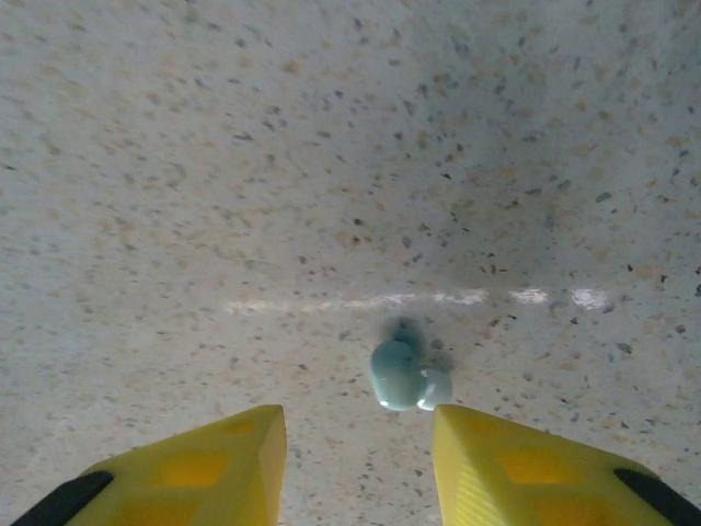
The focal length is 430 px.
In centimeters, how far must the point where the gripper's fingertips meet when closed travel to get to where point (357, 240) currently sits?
5.0

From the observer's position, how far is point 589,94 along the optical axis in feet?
0.301

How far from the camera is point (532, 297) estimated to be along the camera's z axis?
0.115m

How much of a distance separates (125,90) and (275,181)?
0.159 ft

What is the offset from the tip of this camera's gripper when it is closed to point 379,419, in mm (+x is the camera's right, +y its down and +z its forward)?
(8, 18, 54)

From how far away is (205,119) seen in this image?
115mm

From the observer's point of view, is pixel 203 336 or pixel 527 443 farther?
pixel 203 336

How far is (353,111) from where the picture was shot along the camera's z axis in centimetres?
10.5

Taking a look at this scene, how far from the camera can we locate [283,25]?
0.330ft

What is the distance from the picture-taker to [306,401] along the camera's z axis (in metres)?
0.152

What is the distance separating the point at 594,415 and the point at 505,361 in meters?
0.032

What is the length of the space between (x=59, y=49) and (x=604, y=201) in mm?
147

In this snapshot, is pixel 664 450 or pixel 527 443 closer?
pixel 527 443

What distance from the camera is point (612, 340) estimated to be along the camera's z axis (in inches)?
4.51

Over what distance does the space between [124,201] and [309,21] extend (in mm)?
79

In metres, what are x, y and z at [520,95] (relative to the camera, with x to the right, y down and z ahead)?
(0.038, -0.038, 0.095)

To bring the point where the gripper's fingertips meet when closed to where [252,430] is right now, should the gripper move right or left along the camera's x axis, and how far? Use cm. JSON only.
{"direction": "left", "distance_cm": 1.9}

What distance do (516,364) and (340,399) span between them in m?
0.059

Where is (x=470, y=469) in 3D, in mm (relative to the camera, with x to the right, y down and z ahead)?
(18, 31, 66)

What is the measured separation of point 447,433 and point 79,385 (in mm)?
168

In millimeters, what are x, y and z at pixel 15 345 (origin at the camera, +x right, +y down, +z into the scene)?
(-142, 33, 179)

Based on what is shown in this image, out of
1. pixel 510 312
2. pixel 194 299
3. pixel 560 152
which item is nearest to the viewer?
pixel 560 152

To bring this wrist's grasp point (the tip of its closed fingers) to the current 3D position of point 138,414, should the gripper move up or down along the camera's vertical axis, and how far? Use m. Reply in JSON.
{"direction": "down", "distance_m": 0.027}

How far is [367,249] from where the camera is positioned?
0.120 metres

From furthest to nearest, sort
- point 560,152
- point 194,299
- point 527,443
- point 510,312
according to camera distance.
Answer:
1. point 194,299
2. point 510,312
3. point 560,152
4. point 527,443

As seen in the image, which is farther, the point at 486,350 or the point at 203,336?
the point at 203,336

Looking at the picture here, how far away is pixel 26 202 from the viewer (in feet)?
0.469
